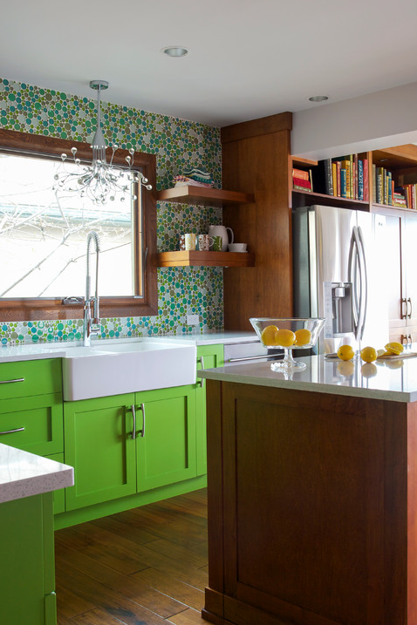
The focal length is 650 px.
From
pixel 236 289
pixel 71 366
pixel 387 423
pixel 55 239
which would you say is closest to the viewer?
pixel 387 423

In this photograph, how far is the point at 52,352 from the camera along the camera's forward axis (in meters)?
3.35

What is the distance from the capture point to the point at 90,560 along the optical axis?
301 centimetres

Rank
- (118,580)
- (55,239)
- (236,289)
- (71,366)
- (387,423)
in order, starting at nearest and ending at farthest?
(387,423) → (118,580) → (71,366) → (55,239) → (236,289)

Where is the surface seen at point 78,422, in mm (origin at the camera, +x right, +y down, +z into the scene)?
(-686, 578, 3435)

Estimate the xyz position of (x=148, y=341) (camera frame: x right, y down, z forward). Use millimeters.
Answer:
(-399, 192, 4348)

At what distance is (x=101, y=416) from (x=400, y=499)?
1979 millimetres

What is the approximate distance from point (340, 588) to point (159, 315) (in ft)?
9.00

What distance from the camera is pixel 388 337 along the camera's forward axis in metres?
5.07

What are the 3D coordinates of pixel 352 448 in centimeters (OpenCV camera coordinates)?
(45, 42, 203)

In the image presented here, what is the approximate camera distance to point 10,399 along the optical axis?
3189 mm

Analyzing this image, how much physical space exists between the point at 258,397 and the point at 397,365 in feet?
2.04

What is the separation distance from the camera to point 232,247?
15.5ft

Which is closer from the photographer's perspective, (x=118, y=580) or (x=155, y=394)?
(x=118, y=580)

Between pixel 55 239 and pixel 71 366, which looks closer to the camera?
pixel 71 366

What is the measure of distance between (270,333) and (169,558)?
1.30 metres

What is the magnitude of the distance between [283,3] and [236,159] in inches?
80.5

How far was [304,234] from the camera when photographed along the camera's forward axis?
4441mm

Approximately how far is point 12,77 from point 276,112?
180 cm

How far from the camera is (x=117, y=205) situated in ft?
14.4

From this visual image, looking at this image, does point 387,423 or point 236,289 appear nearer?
point 387,423

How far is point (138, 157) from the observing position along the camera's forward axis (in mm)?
4419

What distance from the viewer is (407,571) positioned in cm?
189
